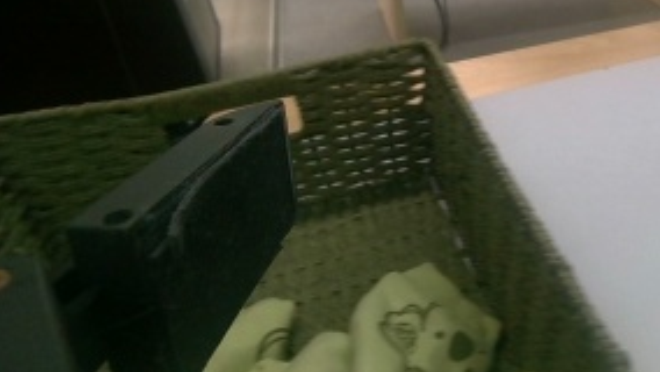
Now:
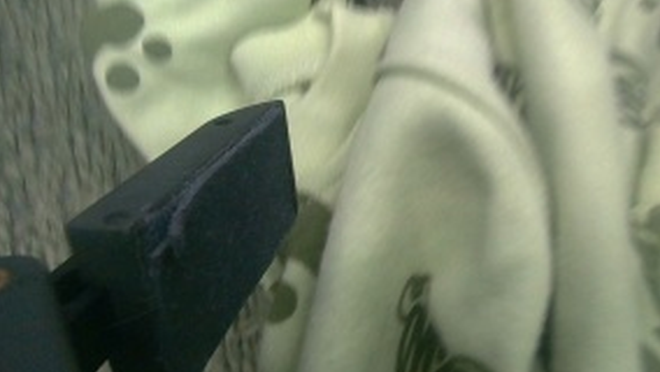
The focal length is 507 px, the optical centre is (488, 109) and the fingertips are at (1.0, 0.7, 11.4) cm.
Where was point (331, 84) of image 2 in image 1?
out of view
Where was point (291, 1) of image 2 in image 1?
[243, 362]
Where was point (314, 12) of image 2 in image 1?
[255, 367]
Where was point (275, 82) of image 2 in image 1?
out of view
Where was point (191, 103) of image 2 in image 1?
out of view
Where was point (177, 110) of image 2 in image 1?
out of view
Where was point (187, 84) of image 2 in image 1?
out of view
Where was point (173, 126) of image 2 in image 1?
out of view
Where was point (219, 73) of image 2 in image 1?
out of view
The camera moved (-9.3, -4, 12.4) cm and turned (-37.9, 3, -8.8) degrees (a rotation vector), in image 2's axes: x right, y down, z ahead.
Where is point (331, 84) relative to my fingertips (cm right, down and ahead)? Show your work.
Same point in image 1: out of view, so can't triangulate
Estimated depth ≈ 16.1 cm
Right of the camera = (x - centre x) · depth / focal length = (331 - 488) · 16.1 / 507 = -5.0 cm
Down from the camera = (y - centre y) · depth / focal length = (84 - 109) · 16.1 / 507 = -0.8 cm
From the fingertips = (right, down, depth) - fingertips = (-5.0, -0.8, 16.1) - (1.0, 0.7, 11.4) = (-6.0, -1.5, 4.7) cm
Between the fingers? no
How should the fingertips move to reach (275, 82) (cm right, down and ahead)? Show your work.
Same point in image 1: out of view, so can't triangulate
Estimated depth ≈ 16.2 cm
Right of the camera = (x - centre x) · depth / focal length = (275 - 488) · 16.2 / 507 = -6.8 cm
Down from the camera = (y - centre y) · depth / focal length = (82 - 109) · 16.2 / 507 = -0.9 cm
From the fingertips = (right, down, depth) - fingertips = (-6.8, -0.9, 16.2) - (1.0, 0.7, 11.4) = (-7.8, -1.6, 4.8) cm
Between the fingers? no
